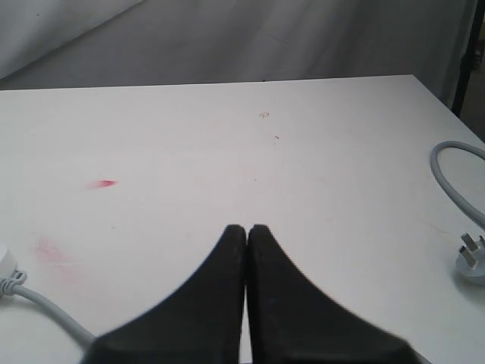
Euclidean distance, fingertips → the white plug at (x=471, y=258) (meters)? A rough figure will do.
0.25

